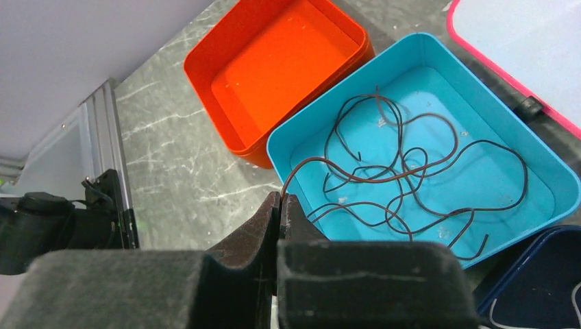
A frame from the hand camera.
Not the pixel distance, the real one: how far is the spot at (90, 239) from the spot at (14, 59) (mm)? 322 mm
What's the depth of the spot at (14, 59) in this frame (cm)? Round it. 46 cm
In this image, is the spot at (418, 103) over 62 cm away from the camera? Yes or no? No
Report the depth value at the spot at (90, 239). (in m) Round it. 0.39 m
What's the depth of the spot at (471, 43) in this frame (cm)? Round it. 26 cm
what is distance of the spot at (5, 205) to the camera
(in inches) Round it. 13 in
